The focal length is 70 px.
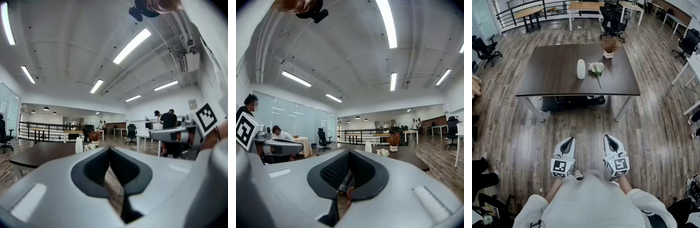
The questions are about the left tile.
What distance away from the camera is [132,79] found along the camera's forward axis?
129.08 inches

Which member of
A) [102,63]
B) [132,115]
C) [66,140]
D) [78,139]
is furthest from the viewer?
[132,115]

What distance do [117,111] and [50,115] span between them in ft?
18.830

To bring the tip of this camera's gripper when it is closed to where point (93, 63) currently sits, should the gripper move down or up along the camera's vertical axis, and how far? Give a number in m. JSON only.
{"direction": "up", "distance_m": 2.254}

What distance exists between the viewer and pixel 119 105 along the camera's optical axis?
5728mm

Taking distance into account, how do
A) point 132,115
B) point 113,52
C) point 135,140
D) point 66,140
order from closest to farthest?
1. point 113,52
2. point 66,140
3. point 135,140
4. point 132,115

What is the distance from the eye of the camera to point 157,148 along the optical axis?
245.2 centimetres

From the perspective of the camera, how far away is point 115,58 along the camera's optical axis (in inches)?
59.28

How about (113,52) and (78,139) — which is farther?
(113,52)

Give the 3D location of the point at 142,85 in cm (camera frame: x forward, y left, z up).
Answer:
(372.5, -170.5, 170.5)

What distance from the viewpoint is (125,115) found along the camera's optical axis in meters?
6.309

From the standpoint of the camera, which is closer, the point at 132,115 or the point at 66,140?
the point at 66,140

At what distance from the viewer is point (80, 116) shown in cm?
533.5

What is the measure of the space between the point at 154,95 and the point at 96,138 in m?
5.135

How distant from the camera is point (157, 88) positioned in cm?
302.4

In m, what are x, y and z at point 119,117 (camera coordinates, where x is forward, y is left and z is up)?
(7.431, -0.621, -0.420)

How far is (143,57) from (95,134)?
9.785 feet

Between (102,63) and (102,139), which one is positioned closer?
(102,63)

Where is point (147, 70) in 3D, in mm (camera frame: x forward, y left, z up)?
(2684, -1597, 1987)

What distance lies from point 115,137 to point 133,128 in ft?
7.135

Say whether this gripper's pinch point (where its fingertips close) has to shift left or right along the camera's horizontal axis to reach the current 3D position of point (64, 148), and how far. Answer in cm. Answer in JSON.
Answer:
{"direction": "left", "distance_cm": 64.8}

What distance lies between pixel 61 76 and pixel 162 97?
6321mm

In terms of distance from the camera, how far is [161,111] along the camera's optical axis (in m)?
4.120

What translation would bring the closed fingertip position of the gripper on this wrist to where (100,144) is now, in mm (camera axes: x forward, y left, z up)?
(1016, 234, -488)

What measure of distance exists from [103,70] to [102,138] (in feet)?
13.273

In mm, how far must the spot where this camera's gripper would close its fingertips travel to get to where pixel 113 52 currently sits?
2903

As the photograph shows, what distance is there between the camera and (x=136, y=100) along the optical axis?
18.382 feet
